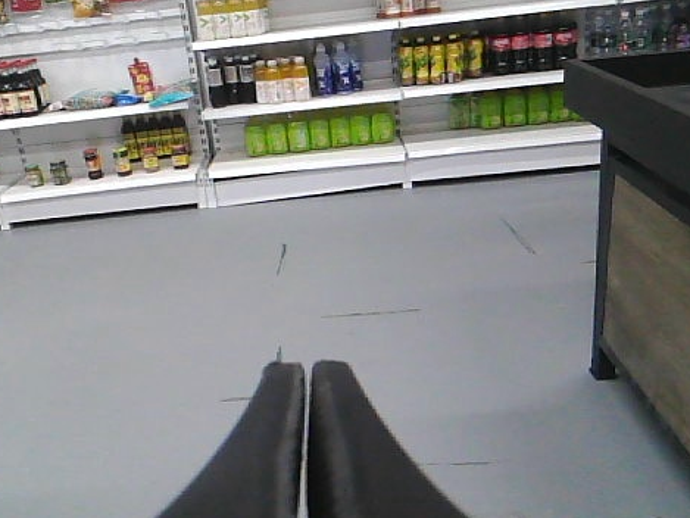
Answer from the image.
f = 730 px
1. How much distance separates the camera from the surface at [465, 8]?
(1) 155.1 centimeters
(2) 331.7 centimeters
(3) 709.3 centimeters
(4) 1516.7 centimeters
(2)
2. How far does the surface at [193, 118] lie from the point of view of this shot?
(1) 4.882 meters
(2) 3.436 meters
(2)
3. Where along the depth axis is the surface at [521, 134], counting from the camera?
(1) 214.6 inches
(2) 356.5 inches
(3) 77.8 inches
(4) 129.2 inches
(4)
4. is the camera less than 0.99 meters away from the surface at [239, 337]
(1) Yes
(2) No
(2)
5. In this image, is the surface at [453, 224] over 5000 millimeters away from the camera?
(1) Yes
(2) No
(2)
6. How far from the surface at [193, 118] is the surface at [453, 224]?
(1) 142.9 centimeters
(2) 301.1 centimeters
(1)
